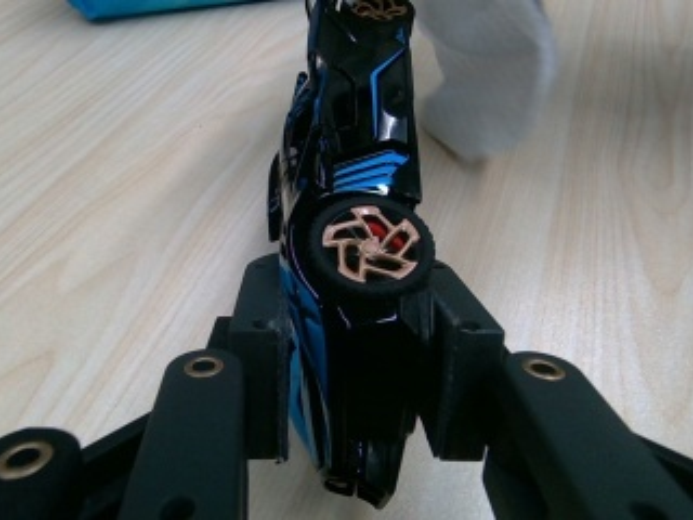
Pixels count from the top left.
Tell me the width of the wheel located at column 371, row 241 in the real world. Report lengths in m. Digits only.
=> 0.019
